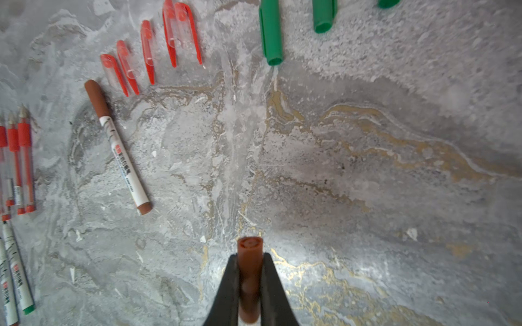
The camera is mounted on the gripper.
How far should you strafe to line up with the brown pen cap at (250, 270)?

0.2 cm right

